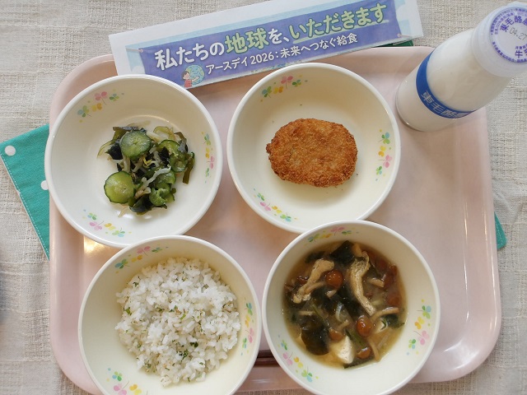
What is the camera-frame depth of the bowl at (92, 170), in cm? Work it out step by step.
Opposite edges: (44, 161), (222, 161)
Physical size across the view ≈ 15.1 cm
Size in pixels = 222 - 44 = 178 px
Focal length ≈ 410 px
Distance = focal length × physical size / size in pixels = 410 × 15.1 / 178 = 34.8 cm
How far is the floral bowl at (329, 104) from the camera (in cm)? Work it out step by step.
Opposite edges: (226, 148), (401, 147)
Physical size across the view ≈ 15.1 cm
Size in pixels = √((401 - 226)² + (148 - 147)²) = 175 px
Distance = focal length × physical size / size in pixels = 410 × 15.1 / 175 = 35.4 cm
